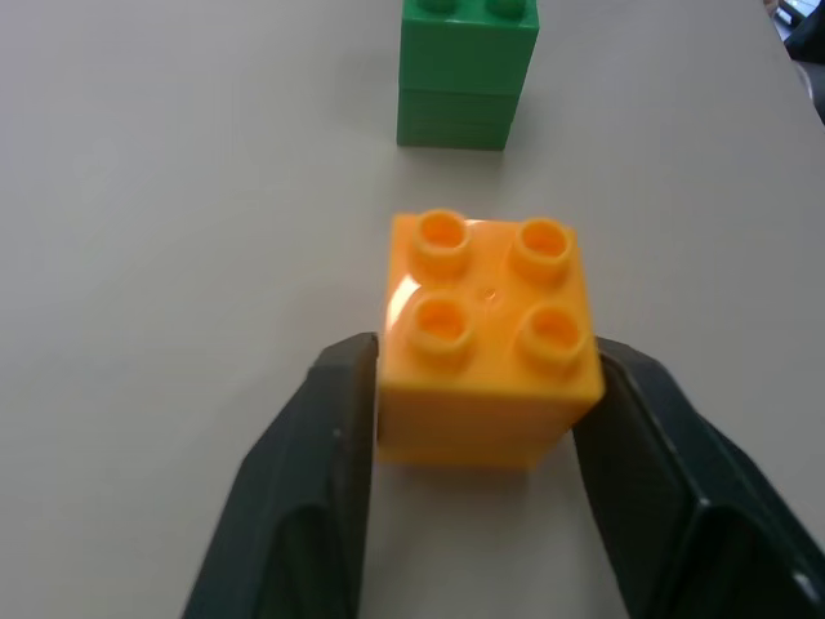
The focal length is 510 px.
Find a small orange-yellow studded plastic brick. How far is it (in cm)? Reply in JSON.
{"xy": [491, 370], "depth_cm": 7.6}
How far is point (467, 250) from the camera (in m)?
0.084
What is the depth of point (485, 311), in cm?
8.1
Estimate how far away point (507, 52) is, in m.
0.126
